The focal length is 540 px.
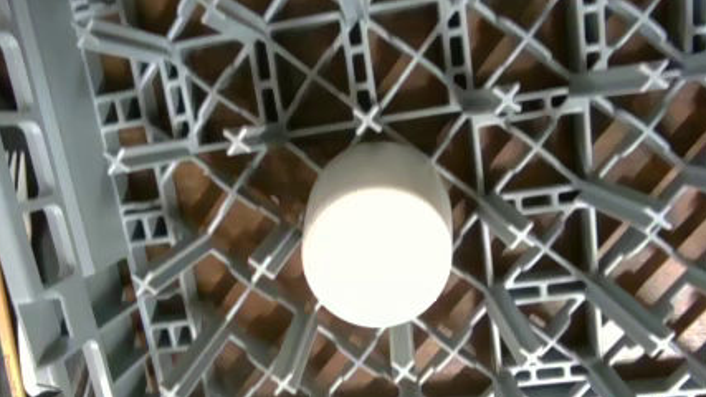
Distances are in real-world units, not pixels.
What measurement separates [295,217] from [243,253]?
0.132ft

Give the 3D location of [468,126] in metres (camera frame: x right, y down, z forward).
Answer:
(0.060, -0.037, 0.286)

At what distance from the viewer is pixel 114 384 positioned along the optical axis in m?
0.27

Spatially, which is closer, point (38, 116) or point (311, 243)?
point (311, 243)

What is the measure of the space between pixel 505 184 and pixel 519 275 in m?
0.05

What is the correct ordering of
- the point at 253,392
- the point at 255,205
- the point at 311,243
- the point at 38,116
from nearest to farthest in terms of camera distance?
the point at 311,243
the point at 38,116
the point at 255,205
the point at 253,392

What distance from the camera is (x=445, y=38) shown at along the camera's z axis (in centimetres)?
27.7

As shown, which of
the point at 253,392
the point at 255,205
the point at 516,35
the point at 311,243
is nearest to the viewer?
the point at 311,243

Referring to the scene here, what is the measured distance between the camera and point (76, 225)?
26.1 cm

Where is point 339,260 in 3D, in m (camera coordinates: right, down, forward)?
(-0.005, 0.024, 0.202)

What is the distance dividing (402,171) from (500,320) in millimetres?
97

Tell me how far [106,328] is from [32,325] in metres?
0.05

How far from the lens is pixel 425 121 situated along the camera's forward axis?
0.29m

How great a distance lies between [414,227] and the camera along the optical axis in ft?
0.65

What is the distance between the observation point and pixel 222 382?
1.072ft

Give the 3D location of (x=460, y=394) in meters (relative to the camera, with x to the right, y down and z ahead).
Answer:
(0.064, 0.118, 0.319)

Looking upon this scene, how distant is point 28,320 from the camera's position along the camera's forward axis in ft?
0.74

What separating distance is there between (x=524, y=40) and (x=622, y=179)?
3.72 inches

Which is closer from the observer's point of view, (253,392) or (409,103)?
(409,103)

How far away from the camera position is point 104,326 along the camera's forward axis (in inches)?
10.75

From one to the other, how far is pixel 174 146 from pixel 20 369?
7.85 inches

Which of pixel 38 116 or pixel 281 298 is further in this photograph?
pixel 281 298

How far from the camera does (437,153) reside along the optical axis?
28.5cm
